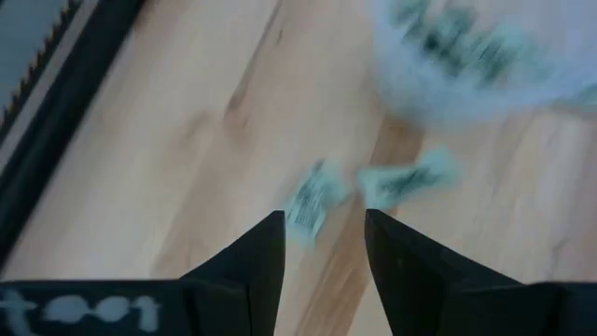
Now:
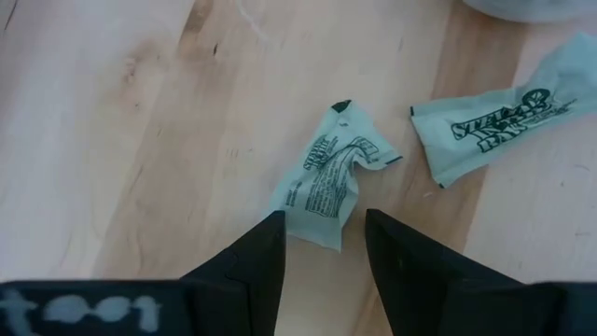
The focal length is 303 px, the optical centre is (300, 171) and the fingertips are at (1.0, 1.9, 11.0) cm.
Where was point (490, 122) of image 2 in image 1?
[398, 183]
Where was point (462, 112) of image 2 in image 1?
[385, 175]
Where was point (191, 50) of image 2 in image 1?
[232, 121]
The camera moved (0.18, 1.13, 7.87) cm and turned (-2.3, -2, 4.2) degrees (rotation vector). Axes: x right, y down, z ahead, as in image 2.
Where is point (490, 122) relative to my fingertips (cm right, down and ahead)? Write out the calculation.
In image 1: (398, 183)
Lens distortion: small
Without the rotation = (398, 183) rotated by (2.3, 2, -4.2) degrees = (410, 163)
Disparity in x = 410 - 490 = -80 px
Pixels from centre = 410 - 300 = 110 px
Depth = (focal length × move right - pixels from centre × move ahead) / disparity = (303 × 0.18 - 110 × 7.87) / (-80) = (54.54 - 865.7) / (-80) = -811.16 / (-80) = 10.1 cm
Right of the camera = (x - centre x) × depth / focal length = (490 - 300) × 10.1 / 303 = 6.3 cm
Down from the camera = (y - centre y) × depth / focal length = (122 - 171) × 10.1 / 303 = -1.6 cm
Offset = (right, down, depth) - fingertips = (6.3, -1.6, 10.1) - (1.0, 1.9, 11.0) = (5.3, -3.5, -0.9) cm
If I closed now, would that point be between the fingertips? no
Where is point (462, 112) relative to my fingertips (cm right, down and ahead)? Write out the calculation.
In image 1: (385, 175)
Lens distortion: small
Without the rotation = (385, 175) rotated by (2.3, 2, -4.2) degrees = (396, 156)
Disparity in x = 396 - 462 = -66 px
Pixels from centre = 396 - 300 = 96 px
Depth = (focal length × move right - pixels from centre × move ahead) / disparity = (303 × 0.18 - 96 × 7.87) / (-66) = (54.54 - 755.52) / (-66) = -700.98 / (-66) = 10.6 cm
Right of the camera = (x - centre x) × depth / focal length = (462 - 300) × 10.6 / 303 = 5.7 cm
Down from the camera = (y - centre y) × depth / focal length = (112 - 171) × 10.6 / 303 = -2.1 cm
Offset = (right, down, depth) - fingertips = (5.7, -2.1, 10.6) - (1.0, 1.9, 11.0) = (4.7, -4.0, -0.4) cm
If I closed now, would that point be between the fingertips? no
